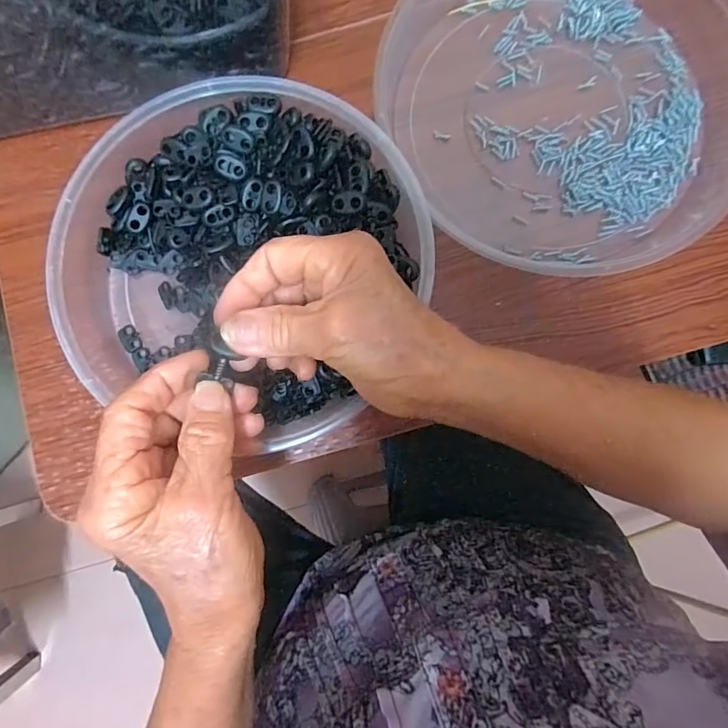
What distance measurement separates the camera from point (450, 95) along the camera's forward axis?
1.085 feet

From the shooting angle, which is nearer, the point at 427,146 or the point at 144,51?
the point at 144,51

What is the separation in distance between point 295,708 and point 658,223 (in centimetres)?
38.8

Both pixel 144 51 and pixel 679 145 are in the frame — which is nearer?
pixel 144 51

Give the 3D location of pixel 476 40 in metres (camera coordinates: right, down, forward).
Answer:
(0.076, -0.228, 0.334)

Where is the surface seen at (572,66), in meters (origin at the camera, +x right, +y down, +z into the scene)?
(0.142, -0.207, 0.336)

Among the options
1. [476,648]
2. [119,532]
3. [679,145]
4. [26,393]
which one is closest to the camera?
[119,532]

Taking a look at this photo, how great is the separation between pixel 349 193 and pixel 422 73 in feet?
0.40

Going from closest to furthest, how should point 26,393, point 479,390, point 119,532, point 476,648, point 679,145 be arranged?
point 119,532 < point 479,390 < point 476,648 < point 26,393 < point 679,145

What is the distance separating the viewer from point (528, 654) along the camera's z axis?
24.1cm

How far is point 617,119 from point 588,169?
42mm

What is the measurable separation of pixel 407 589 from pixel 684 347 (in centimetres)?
24.2

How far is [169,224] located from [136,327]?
7.2cm

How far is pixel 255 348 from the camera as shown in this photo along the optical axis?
219 mm

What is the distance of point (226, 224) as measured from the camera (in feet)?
0.96

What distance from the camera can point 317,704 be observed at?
0.29 meters

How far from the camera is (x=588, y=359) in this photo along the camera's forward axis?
0.33 m

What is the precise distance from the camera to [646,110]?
0.34 metres

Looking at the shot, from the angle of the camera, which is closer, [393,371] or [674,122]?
[393,371]

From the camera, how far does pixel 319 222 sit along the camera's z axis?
28.4cm

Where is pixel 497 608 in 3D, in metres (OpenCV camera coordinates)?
(0.072, 0.136, 0.275)

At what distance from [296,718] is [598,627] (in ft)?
0.60

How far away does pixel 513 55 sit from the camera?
1.097 feet
